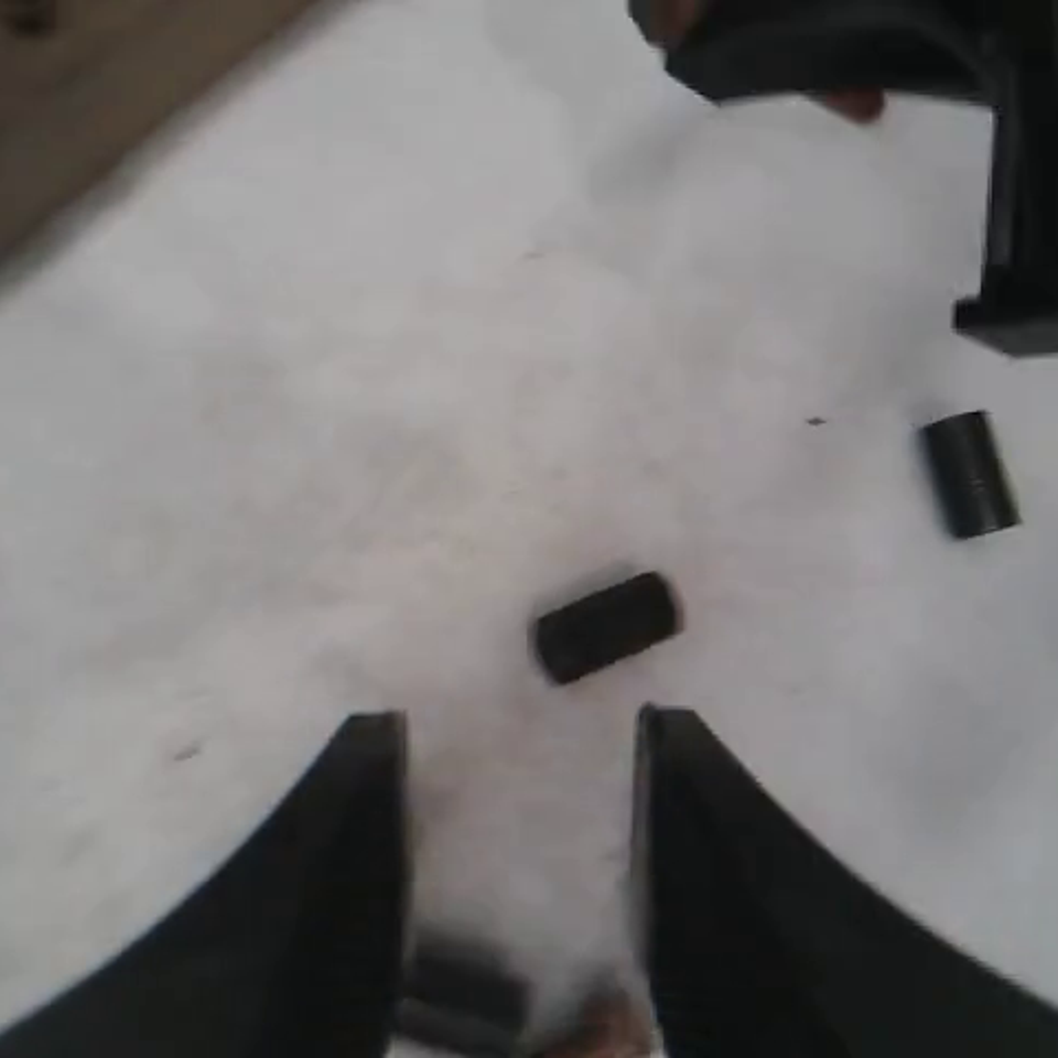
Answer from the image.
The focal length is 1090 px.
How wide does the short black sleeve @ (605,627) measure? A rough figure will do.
18mm.
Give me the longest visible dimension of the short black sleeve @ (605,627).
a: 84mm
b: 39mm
b
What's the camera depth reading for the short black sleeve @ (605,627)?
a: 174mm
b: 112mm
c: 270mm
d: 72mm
c
